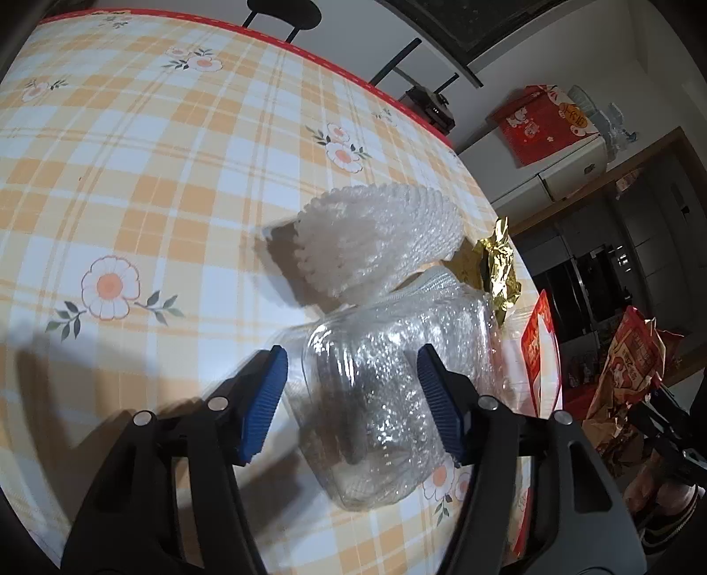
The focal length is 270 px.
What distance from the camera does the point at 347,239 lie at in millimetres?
118

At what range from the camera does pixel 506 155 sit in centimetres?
132.1

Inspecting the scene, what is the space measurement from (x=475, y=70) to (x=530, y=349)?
1.651 m

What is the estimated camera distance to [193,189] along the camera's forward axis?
127 millimetres

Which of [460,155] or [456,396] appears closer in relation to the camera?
[456,396]

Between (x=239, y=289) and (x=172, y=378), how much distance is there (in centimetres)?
5.5

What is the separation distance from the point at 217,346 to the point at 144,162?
0.115m

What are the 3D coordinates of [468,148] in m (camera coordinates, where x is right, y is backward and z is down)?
(0.759, -1.532, -0.891)

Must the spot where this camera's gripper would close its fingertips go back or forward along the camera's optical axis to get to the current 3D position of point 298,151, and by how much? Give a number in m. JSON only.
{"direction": "forward", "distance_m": 0.063}

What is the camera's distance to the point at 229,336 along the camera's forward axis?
0.114 metres

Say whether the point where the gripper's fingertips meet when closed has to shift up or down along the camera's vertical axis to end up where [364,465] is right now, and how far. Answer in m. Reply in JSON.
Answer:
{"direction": "down", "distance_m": 0.057}

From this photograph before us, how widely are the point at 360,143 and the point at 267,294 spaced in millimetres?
203

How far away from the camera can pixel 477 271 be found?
25.0 cm

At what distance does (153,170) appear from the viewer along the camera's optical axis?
11.4 centimetres

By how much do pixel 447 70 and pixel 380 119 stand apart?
125.9cm

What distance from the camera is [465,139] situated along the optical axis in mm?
1626

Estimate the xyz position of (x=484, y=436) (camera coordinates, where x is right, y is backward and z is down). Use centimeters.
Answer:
(3.7, -6.2, 4.3)

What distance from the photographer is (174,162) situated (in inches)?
4.88

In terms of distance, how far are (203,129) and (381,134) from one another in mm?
222

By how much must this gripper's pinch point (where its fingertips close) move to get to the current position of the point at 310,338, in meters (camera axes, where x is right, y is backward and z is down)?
(-0.022, -0.007, -0.007)

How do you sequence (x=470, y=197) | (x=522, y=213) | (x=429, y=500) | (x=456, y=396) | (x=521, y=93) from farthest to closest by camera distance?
(x=522, y=213)
(x=521, y=93)
(x=470, y=197)
(x=429, y=500)
(x=456, y=396)

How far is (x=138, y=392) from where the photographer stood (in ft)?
0.257

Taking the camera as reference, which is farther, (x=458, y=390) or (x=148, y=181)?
(x=148, y=181)

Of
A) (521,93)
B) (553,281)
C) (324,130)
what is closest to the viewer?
(324,130)

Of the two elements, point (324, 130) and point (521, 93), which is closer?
point (324, 130)

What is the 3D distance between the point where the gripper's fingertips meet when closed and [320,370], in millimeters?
18

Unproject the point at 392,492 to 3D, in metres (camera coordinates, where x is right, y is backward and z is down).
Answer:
(0.021, -0.114, 0.112)
